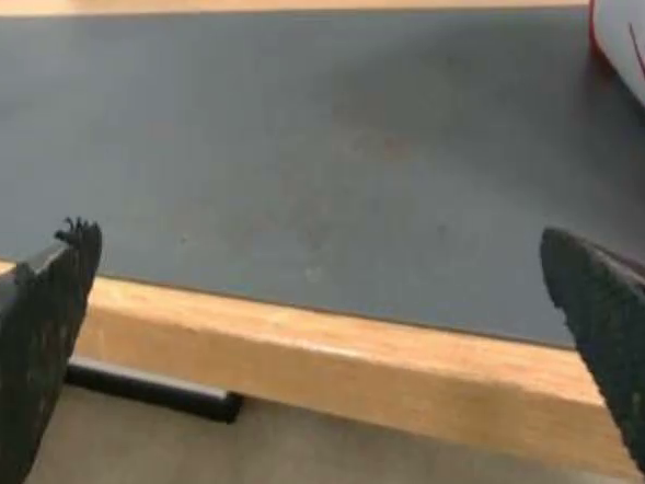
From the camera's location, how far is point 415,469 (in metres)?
1.133

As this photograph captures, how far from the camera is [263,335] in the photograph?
0.235 m

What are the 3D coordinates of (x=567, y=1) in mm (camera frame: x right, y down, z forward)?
(235, -174, 534)

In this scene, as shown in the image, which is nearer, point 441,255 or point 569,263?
point 569,263

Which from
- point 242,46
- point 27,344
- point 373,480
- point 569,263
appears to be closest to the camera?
point 27,344

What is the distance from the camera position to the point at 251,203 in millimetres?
300

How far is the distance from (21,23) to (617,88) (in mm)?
647

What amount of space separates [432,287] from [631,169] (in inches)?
5.44

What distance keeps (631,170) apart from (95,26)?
0.550m

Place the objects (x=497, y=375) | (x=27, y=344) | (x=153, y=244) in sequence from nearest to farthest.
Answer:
(x=27, y=344)
(x=497, y=375)
(x=153, y=244)

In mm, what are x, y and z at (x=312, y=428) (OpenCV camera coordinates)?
(-24, 316, 1218)

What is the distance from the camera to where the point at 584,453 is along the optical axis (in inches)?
8.54

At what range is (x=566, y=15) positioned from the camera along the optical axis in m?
0.497

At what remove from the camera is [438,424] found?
228 millimetres

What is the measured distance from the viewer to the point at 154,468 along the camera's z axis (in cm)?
117.1

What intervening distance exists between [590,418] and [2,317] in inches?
7.93

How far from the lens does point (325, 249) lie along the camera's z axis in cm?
26.7

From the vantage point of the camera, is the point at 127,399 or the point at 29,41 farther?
the point at 127,399

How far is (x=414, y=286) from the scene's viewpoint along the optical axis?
0.245 meters

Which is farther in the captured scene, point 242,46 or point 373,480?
point 373,480

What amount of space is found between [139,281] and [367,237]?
4.48 inches

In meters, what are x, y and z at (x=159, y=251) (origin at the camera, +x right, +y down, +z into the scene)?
(-0.085, 0.003, 0.272)

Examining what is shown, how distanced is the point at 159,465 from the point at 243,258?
103.0 centimetres
